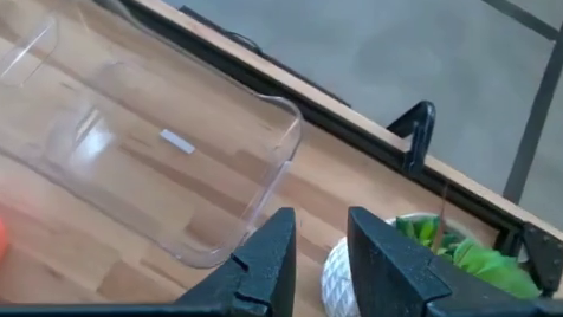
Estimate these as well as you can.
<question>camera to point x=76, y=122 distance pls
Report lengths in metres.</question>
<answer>0.428 m.</answer>
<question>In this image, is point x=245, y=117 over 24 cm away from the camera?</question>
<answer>yes</answer>
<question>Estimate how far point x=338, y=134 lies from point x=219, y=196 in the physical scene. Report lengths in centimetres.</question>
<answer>Around 16.0 cm, point to point.</answer>
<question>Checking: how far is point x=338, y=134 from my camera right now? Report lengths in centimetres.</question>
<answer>Estimated at 46.4 cm.</answer>
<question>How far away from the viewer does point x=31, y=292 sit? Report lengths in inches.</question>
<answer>It's about 14.9 in away.</answer>
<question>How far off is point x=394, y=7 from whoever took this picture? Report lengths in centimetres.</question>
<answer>I'd estimate 155.6 cm.</answer>
